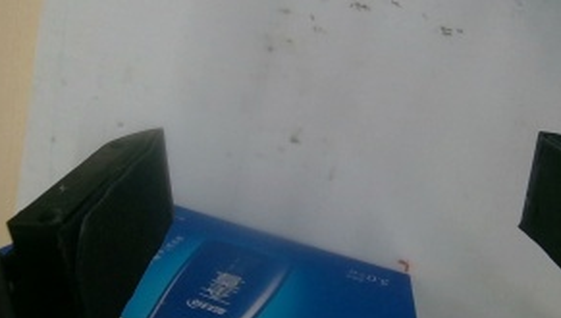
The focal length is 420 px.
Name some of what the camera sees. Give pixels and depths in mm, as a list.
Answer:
- white paper-covered tabletop (303,97): 335 mm
- open blue cardboard box (284,299): 265 mm

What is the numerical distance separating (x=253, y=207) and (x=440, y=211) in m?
0.15

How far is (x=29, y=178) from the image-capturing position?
0.41 m

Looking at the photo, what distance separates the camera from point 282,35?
33.0cm

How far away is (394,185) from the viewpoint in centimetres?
33.1

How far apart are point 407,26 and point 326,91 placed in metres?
0.08

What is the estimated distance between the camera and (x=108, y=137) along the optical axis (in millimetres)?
379

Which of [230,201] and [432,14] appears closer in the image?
[432,14]

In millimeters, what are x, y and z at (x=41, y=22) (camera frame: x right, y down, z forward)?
(-211, -121, 375)

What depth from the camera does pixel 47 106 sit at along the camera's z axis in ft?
1.27

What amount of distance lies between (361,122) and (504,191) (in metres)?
0.12

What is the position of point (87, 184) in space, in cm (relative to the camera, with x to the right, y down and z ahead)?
(-3.3, 0.4, 7.5)

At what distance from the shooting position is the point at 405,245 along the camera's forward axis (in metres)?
0.34

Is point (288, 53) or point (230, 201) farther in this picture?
point (230, 201)

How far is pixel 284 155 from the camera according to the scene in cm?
34.6

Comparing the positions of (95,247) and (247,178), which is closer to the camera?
(95,247)

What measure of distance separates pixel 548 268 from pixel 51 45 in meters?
0.46

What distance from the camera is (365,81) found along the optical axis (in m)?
0.32
